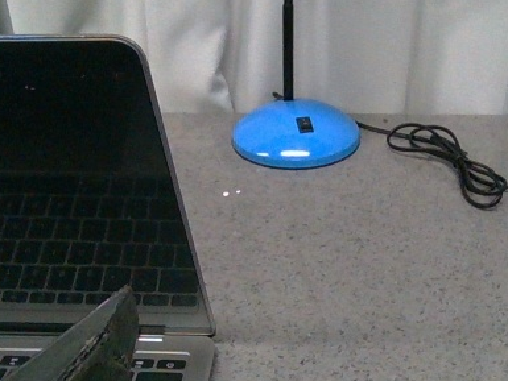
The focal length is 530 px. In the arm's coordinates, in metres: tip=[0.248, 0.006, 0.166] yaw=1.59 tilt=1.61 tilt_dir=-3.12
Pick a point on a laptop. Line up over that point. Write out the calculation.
Laptop: pixel (13, 243)
Where the gripper would land: below the image
Error right in the image ≈ -0.165 m
Error up in the image ≈ 0.154 m
Image right, in the arm's axes = (cos(yaw), sin(yaw)) = (cos(1.59), sin(1.59)) = (-0.019, 1.000)
Image up, in the arm's axes = (-sin(yaw), cos(yaw)) = (-1.000, -0.019)
Move = error right * image right + error up * image up = -0.165 * (-0.019, 1.000) + 0.154 * (-1.000, -0.019) = (-0.151, -0.168) m
Target = tip + move = (0.248, 0.006) + (-0.151, -0.168) = (0.097, -0.162) m
Length of the move = sqrt((-0.151)^2 + (-0.168)^2) = 0.226 m
Lined up before moving (within 0.02 m)? 0.226 >= 0.02, so no
